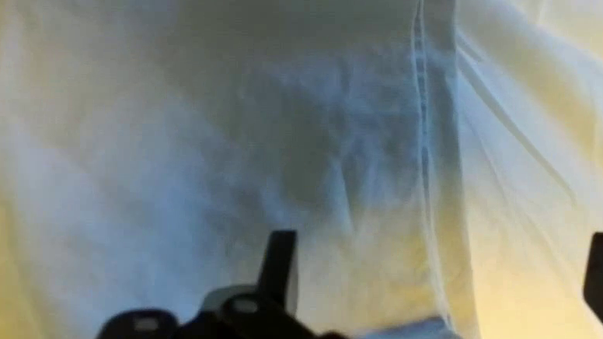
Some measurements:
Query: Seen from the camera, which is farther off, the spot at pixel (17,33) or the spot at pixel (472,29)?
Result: spot at pixel (472,29)
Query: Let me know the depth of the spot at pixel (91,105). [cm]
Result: 19.6
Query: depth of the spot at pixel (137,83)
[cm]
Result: 20.1
